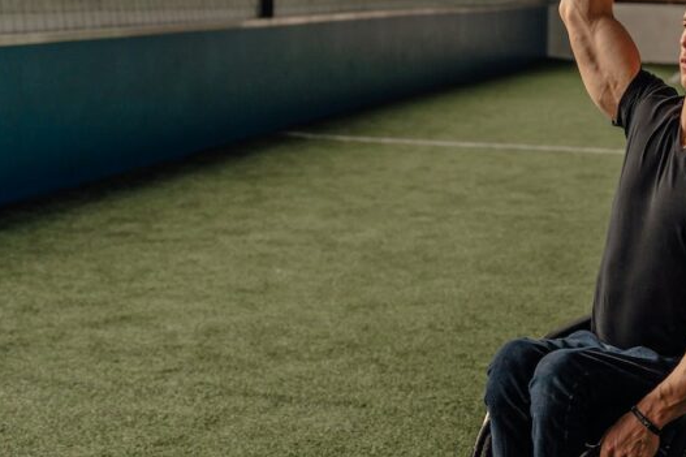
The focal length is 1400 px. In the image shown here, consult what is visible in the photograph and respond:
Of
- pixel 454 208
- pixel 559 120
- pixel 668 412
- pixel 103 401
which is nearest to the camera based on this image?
pixel 668 412

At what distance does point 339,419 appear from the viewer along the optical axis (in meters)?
3.59

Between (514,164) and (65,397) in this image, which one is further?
(514,164)

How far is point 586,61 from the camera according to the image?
2541 millimetres

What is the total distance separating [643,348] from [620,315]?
0.07 metres

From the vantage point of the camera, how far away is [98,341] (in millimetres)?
4361

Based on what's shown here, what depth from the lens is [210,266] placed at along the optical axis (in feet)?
17.8

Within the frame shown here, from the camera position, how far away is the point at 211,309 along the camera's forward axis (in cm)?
476

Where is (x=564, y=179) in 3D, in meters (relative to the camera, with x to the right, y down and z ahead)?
(1.23, -0.28, 7.72)

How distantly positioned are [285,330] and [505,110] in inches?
288

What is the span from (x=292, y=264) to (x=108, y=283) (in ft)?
2.39

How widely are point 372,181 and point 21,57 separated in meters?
1.89

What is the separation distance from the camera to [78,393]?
151 inches

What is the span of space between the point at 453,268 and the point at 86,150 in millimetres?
2775

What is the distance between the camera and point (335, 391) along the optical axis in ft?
12.6

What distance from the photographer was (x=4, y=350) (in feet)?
14.0

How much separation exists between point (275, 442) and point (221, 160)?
4889 millimetres

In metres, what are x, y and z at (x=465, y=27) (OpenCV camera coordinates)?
(1.29, -2.12, 14.75)

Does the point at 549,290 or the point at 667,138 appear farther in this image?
the point at 549,290

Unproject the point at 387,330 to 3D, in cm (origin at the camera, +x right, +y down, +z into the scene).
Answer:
(14, 33, 450)

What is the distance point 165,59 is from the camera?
27.2ft

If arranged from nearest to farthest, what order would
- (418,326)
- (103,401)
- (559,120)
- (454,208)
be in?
(103,401)
(418,326)
(454,208)
(559,120)

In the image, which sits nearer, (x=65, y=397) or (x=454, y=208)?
(x=65, y=397)
